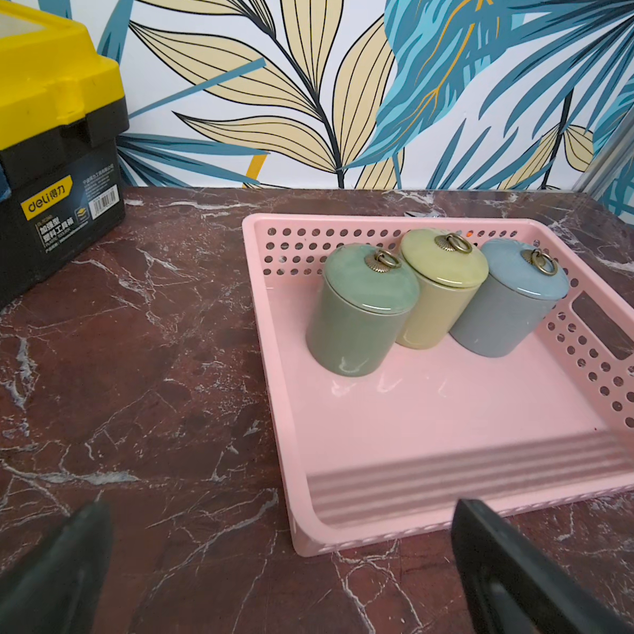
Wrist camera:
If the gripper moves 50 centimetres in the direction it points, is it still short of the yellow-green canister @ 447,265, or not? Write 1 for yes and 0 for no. 0
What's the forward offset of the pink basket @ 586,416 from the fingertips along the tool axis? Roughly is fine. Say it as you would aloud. twenty centimetres
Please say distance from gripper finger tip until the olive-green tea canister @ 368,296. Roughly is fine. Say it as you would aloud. twenty centimetres
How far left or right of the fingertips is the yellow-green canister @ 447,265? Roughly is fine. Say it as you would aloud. right fourteen centimetres
